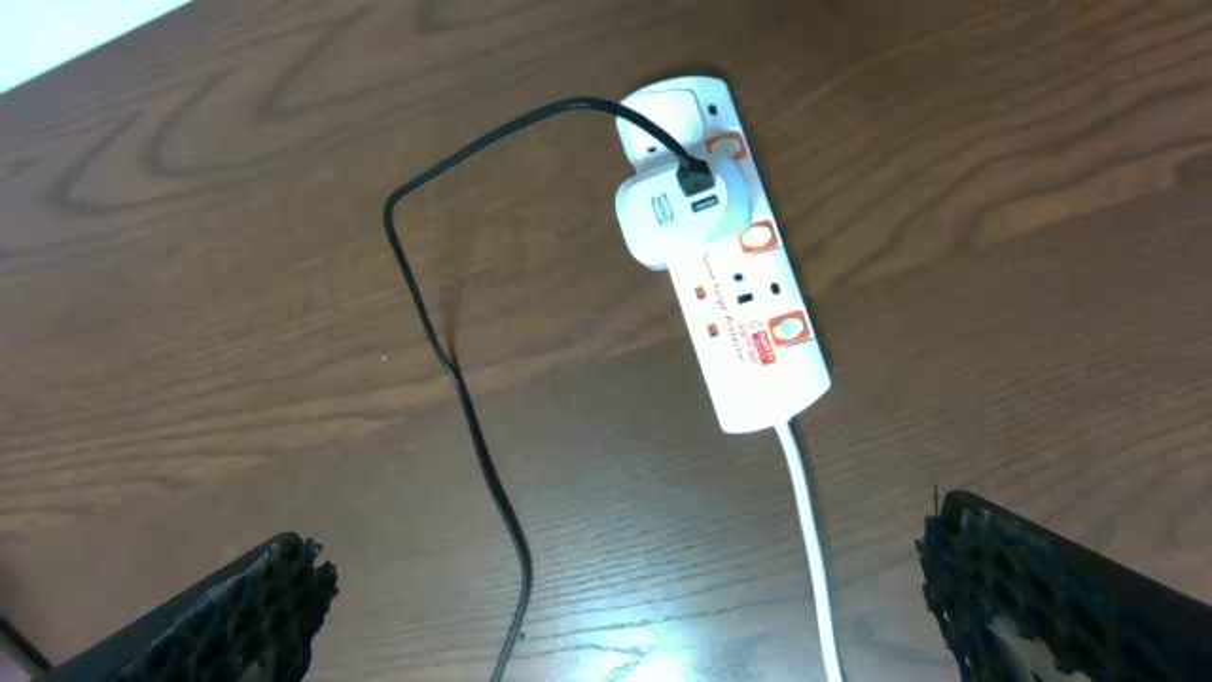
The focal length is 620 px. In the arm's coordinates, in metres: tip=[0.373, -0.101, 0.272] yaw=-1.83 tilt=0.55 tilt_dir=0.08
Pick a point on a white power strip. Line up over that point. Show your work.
White power strip: at (705, 235)
Going straight down, the gripper lands at: (695, 435)
Gap right in the picture ≈ 0.009 m
Gap up in the picture ≈ 0.106 m
Picture right, in the arm's axes = (cos(yaw), sin(yaw)) = (cos(-1.83), sin(-1.83)) = (-0.256, -0.967)
Picture up, in the arm's axes = (-sin(yaw), cos(yaw)) = (0.967, -0.256)
Move = gap right × picture right + gap up × picture up = 0.009 × (-0.256, -0.967) + 0.106 × (0.967, -0.256) = (0.100, -0.036) m
Goal = tip + move = (0.373, -0.101) + (0.100, -0.036) = (0.473, -0.137) m
Length of the move = √(0.100² + (-0.036)²) = 0.106 m
Already lined up (within 0.02 m)? 0.106 ≥ 0.02, so no
